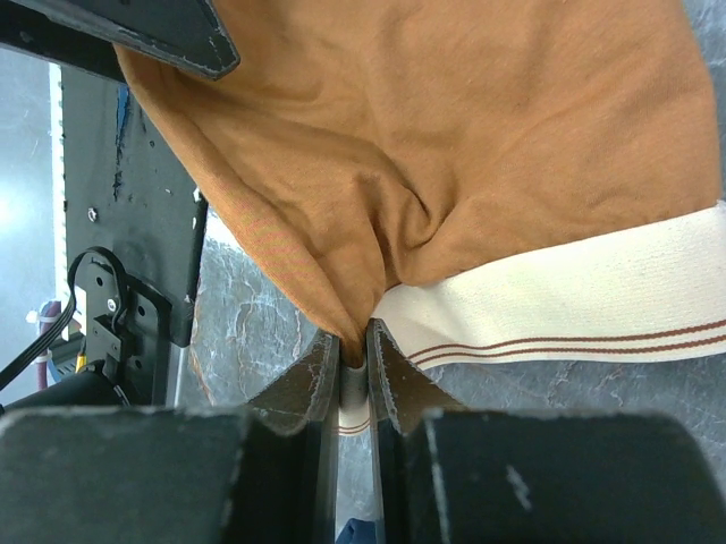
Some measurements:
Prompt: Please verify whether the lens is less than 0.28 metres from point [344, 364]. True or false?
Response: true

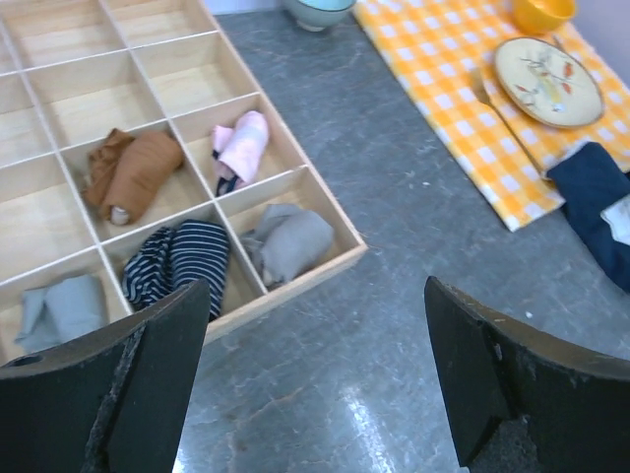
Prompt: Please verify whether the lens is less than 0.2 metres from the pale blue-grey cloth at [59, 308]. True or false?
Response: false

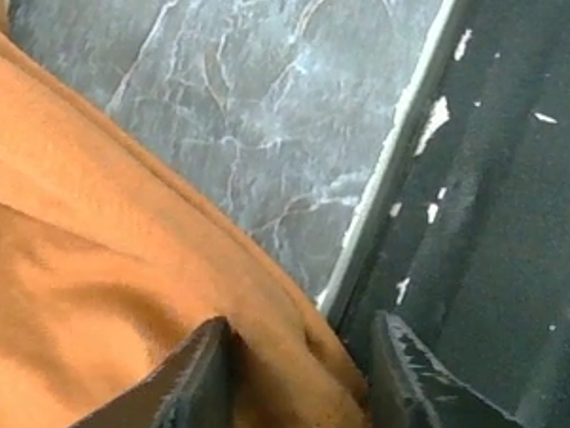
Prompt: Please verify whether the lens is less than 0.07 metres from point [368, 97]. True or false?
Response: false

